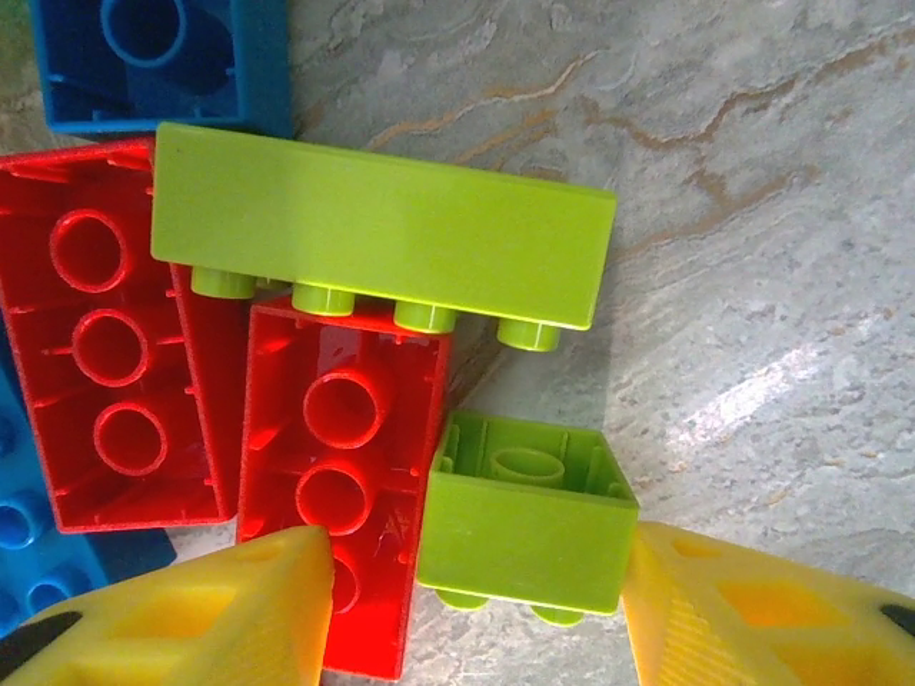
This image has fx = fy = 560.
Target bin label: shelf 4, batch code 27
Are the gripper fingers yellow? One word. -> Yes
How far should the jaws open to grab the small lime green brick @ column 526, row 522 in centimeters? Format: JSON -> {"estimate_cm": 3.1}
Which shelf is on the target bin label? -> The target bin label says shelf 4.
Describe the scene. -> Several plastic toy bricks in red, lime green and blue lie on a grey stone-like surface with brown veins. Two yellow gripper fingers reach in from the bottom, on either side of a small green brick.
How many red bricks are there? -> Two red bricks.
